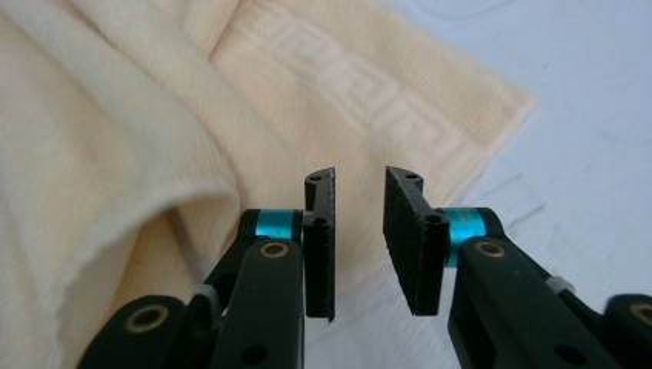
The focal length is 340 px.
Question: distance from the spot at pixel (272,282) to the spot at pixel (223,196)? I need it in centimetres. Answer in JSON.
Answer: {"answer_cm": 9.4}

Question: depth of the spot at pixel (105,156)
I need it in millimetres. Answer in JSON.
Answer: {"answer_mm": 164}

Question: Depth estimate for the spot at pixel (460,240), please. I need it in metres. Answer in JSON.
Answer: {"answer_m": 0.078}

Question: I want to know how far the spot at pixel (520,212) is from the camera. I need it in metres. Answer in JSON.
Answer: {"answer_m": 0.170}

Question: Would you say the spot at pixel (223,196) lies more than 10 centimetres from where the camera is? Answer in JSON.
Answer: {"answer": true}

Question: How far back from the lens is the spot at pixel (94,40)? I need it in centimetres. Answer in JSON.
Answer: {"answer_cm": 18.6}

